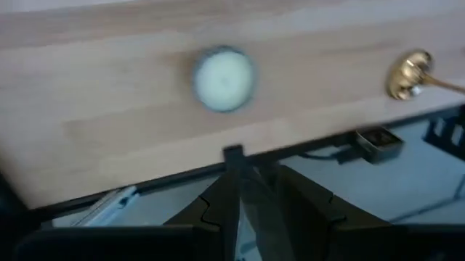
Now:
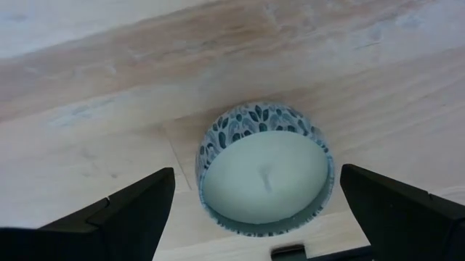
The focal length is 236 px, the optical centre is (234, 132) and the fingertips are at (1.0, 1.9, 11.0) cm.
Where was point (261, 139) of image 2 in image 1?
[227, 64]
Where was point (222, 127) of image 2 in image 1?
[209, 57]
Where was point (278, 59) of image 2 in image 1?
[232, 26]
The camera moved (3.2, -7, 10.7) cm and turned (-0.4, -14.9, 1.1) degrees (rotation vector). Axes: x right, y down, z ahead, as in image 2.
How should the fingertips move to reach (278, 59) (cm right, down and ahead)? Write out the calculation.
Same point in image 1: (232, 26)
Lens distortion: small
With the camera's turn undone = (232, 26) rotated by (0.4, 14.9, -1.1) degrees = (293, 20)
Disparity in y = 20 − 59 = -39 px
Pixels from centre = 20 − 132 = -112 px
Depth = (focal length × move down − pixels from centre × move ahead) / disparity = (236 × (-7) − (-112) × 10.7) / (-39) = (-1652 − (-1198.4)) / (-39) = -453.6 / (-39) = 11.6 cm
Right of the camera = (x − centre x) × depth / focal length = (278 − 234) × 11.6 / 236 = 2.2 cm
Down from the camera = (y − centre y) × depth / focal length = (59 − 132) × 11.6 / 236 = -3.6 cm
Offset = (right, down, depth) − fingertips = (2.2, -3.6, 11.6) − (1.0, 1.9, 11.0) = (1.2, -5.5, 0.6) cm
If I closed now, would that point be between the fingertips? no
